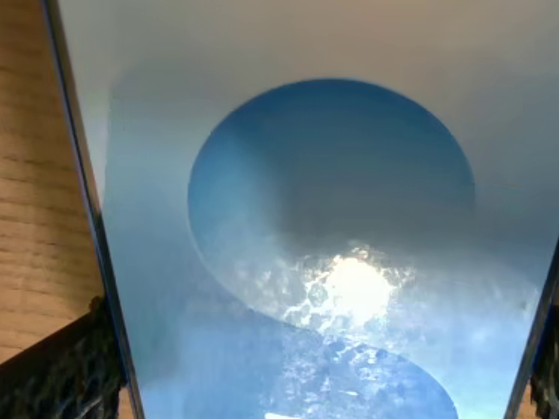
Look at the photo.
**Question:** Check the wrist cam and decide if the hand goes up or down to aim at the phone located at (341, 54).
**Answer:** Up, in the camera frame.

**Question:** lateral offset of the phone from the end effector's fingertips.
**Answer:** Close to 0.2 cm to the right.

